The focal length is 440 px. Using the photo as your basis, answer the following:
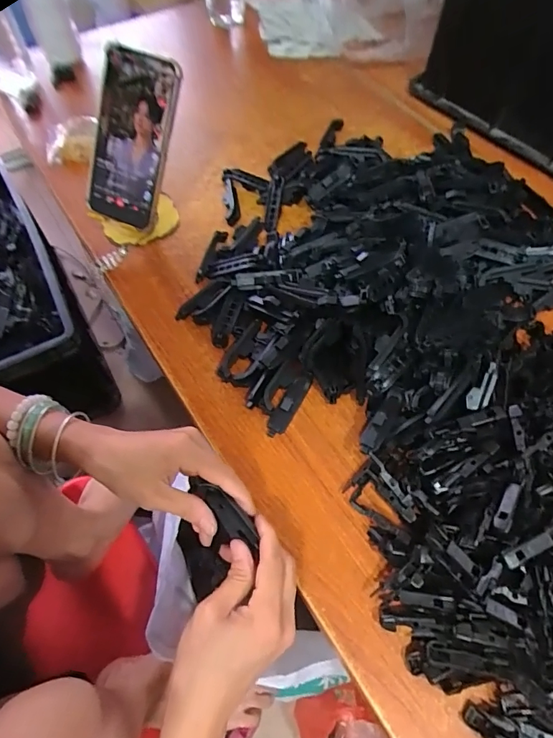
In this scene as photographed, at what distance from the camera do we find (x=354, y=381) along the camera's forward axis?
425 mm

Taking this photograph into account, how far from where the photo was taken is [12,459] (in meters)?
0.352

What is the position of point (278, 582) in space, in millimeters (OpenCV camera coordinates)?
(1, 141, 294)

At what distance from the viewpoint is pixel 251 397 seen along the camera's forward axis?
42.8 cm

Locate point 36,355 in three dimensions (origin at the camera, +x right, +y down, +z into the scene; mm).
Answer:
(-443, -25, 819)

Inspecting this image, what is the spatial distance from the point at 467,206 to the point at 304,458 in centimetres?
33.0

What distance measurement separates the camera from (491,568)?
0.320 m

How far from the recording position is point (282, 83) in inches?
28.43

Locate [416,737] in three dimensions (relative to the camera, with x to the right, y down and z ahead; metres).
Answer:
(0.097, 0.255, 0.308)

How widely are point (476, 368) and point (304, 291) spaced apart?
173mm

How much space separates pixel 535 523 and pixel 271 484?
0.207 meters

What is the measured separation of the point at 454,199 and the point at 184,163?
0.370m

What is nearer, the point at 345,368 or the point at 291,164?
the point at 345,368

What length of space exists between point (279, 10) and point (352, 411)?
0.753 m

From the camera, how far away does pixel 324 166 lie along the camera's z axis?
21.80 inches

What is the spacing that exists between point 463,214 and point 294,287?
213 mm

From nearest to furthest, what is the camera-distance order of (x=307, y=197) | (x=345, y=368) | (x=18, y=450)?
1. (x=18, y=450)
2. (x=345, y=368)
3. (x=307, y=197)

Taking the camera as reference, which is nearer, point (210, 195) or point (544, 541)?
point (544, 541)

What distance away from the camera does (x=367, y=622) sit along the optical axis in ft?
1.116

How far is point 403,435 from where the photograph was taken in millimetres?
388

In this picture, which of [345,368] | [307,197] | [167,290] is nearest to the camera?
[345,368]

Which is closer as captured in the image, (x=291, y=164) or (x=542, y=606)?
(x=542, y=606)

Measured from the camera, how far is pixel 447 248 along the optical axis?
1.524ft
